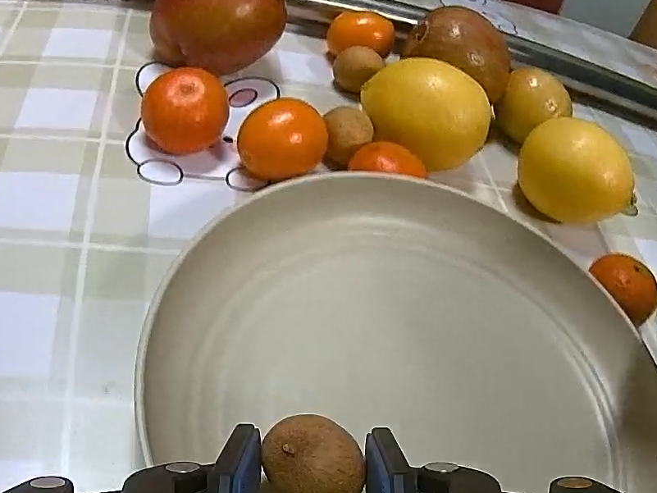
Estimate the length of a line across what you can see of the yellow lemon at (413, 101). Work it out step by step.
Actual span ≈ 6.0 cm
Edges: (373, 77), (483, 143)
Apparent span = √((483 - 373)² + (143 - 77)²) = 128 px
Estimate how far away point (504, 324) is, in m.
0.236
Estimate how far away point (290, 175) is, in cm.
25.0
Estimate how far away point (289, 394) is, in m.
0.196
